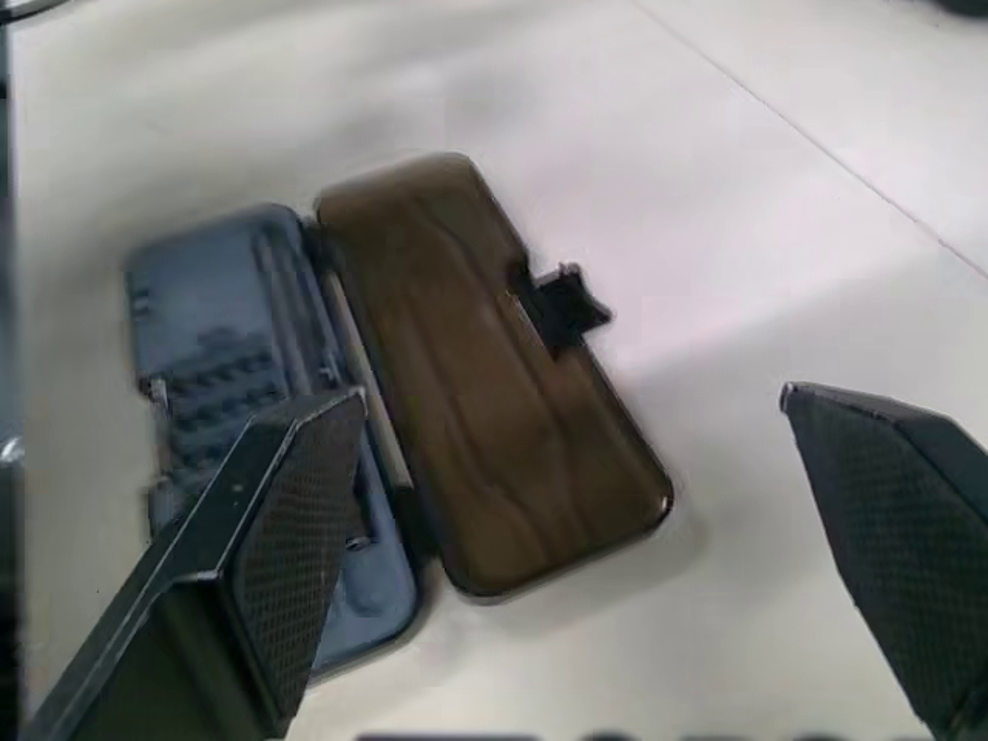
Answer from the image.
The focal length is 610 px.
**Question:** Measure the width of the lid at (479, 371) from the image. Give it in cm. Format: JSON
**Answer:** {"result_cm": 9.5}

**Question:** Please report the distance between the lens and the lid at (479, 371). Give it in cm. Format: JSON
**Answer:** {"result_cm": 23.4}

